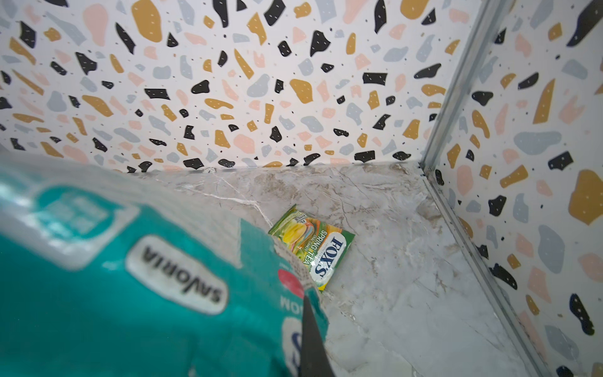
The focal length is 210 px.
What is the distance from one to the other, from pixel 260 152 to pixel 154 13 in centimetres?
33.6

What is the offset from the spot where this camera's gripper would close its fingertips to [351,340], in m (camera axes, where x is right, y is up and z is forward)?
(0.079, -0.156, 0.209)

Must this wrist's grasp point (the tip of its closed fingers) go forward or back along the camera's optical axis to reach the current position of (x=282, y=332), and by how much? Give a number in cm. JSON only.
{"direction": "back", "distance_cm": 2.9}

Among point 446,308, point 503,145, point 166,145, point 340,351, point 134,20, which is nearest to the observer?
point 340,351

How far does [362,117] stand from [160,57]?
46.8 centimetres

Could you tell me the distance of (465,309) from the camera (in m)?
0.322

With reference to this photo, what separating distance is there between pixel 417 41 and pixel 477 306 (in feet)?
1.475

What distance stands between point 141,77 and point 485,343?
76.9 cm

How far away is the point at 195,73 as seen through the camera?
1.532 feet

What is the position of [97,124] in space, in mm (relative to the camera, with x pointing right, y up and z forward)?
(-519, 153, 548)

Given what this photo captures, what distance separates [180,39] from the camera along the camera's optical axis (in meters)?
0.425

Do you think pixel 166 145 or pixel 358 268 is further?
pixel 166 145

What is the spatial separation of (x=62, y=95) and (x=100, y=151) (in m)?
0.150

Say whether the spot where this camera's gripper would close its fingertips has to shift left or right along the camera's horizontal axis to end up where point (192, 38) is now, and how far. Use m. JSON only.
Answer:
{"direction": "left", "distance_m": 0.211}

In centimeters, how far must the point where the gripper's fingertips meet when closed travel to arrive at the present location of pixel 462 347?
33.9

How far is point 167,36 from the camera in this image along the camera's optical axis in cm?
42.2

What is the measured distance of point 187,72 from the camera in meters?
0.466

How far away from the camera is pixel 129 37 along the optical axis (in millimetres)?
423

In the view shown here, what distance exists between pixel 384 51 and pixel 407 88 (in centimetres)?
9.7

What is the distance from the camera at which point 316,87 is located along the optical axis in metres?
0.480

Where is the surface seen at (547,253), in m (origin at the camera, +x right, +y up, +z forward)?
(0.368, -0.090, 0.309)

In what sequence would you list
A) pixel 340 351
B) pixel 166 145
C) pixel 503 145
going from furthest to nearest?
pixel 166 145 → pixel 503 145 → pixel 340 351

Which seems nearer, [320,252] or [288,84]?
[320,252]

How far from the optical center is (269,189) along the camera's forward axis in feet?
1.754

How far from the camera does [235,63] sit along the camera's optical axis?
45.2 cm

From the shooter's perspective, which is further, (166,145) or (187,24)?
(166,145)

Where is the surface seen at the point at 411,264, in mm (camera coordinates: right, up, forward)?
(204, -127, 374)
